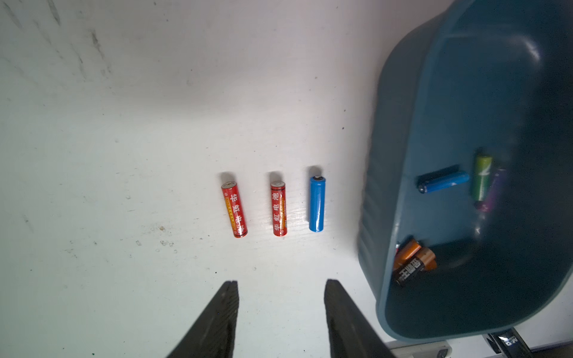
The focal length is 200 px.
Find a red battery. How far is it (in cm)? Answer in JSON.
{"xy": [229, 188], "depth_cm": 16.5}
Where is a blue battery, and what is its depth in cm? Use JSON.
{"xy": [317, 180], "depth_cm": 17.2}
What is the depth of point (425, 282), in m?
0.215
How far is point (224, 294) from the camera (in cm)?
8.2
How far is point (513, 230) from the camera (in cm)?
19.4
